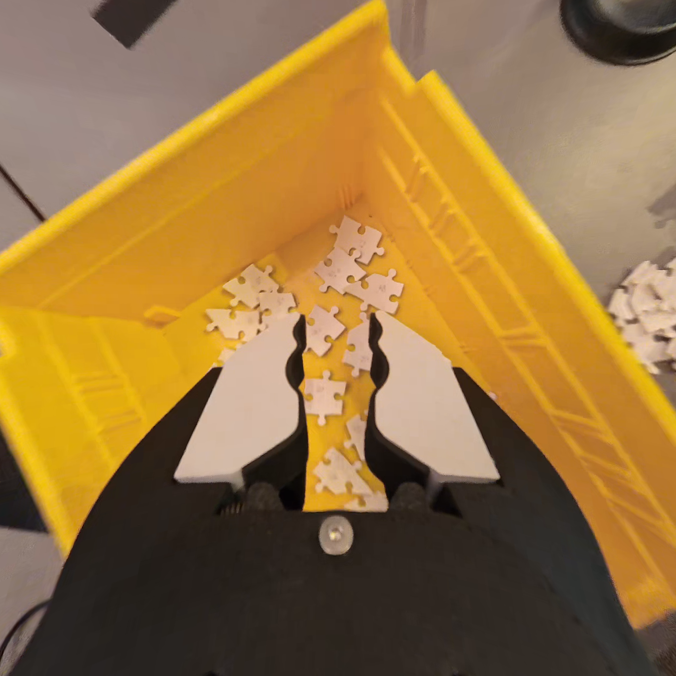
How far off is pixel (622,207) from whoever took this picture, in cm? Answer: 19.3 cm or so.
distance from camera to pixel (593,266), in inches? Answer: The camera is 7.6 in from pixel (593,266).
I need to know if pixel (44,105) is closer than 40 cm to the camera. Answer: yes
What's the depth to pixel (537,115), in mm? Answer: 201 mm from the camera.
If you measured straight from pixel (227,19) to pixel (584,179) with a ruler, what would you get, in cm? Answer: Looks like 29.7 cm.
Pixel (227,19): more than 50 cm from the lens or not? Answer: no
